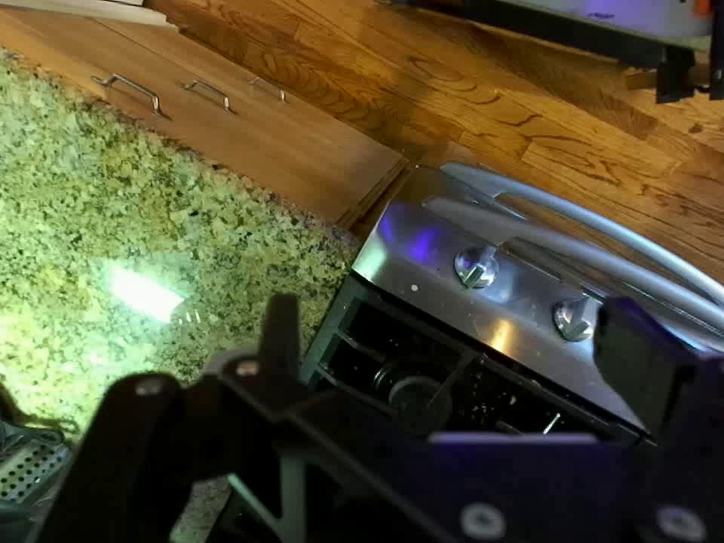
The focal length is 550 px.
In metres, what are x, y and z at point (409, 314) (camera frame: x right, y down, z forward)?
(0.056, 0.052, 0.659)

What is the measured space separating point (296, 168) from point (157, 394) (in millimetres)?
664

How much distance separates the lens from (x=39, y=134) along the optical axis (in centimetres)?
69.0

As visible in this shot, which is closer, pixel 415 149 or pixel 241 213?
pixel 241 213

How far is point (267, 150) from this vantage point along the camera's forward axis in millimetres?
747

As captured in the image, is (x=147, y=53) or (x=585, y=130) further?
(x=585, y=130)

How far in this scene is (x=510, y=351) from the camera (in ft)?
2.119

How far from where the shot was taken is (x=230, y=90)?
85.2cm

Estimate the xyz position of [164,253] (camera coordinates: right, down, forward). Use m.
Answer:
(-0.254, -0.023, 0.707)

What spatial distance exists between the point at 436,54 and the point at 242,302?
0.573 meters

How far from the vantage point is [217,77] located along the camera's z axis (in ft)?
2.860

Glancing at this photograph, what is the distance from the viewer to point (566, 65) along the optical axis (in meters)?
0.937

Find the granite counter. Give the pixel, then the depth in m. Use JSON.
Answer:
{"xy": [88, 227], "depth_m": 0.717}

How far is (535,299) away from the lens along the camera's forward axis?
62.4 cm

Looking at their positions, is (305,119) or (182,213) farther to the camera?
(305,119)

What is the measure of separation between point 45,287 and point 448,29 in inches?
30.00

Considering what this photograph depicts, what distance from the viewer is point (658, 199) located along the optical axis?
96.1 cm

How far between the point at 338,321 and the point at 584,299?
0.280 m
